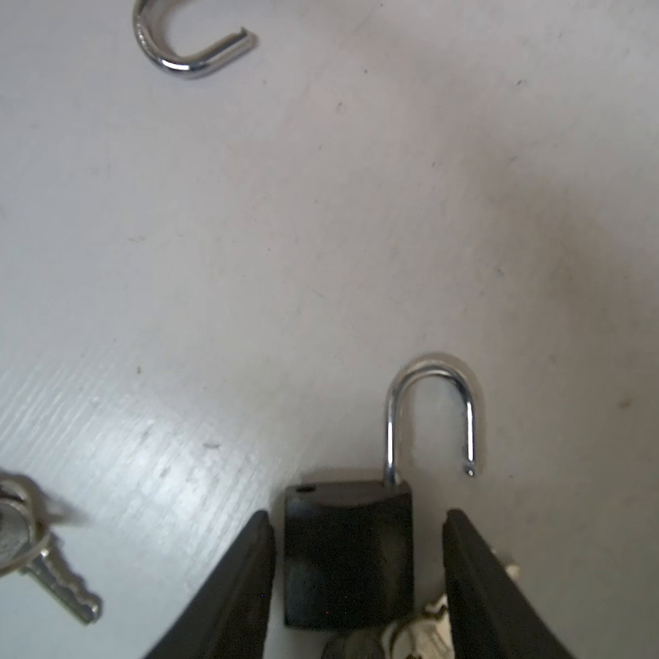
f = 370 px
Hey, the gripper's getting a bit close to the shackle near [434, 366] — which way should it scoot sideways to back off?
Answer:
Left.
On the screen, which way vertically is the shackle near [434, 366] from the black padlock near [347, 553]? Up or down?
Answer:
Up.
